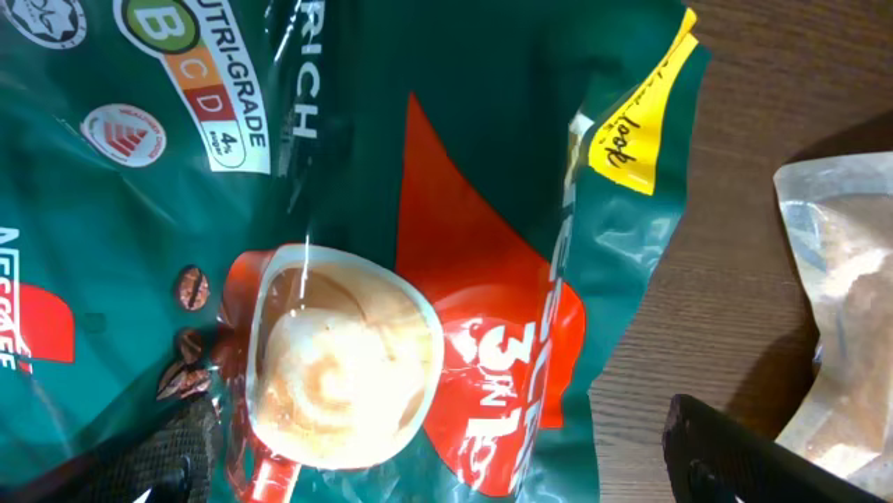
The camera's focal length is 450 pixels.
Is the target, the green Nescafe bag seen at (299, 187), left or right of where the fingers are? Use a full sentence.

In this image, the green Nescafe bag seen at (299, 187) sits on the gripper's left.

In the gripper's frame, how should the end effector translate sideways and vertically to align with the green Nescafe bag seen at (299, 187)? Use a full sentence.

The sideways and vertical offset from the gripper's axis to the green Nescafe bag seen at (299, 187) is 1.2 in to the left and 1.7 in up.

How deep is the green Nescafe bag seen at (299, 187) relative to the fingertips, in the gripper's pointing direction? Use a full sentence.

Ignoring sideways offset, the green Nescafe bag seen at (299, 187) is ahead of the fingertips along the tool axis by 0.8 in.

